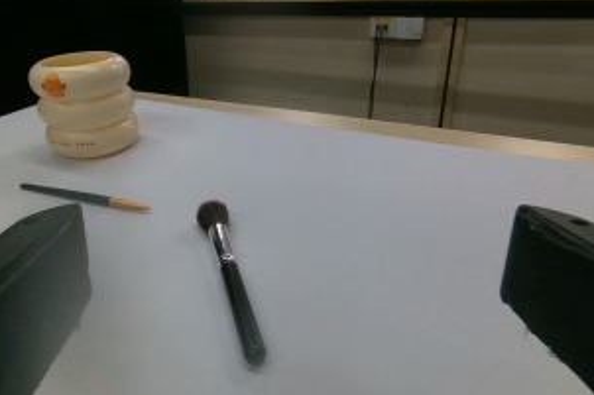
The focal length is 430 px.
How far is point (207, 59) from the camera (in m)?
1.83
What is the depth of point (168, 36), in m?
1.42
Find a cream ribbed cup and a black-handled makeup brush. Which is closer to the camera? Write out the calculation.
Cream ribbed cup: at (81, 103), depth ≈ 43.2 cm
Black-handled makeup brush: at (231, 280), depth ≈ 25.9 cm
Compare the depths: 25.9 < 43.2
Closer: black-handled makeup brush
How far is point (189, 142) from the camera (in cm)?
48.9
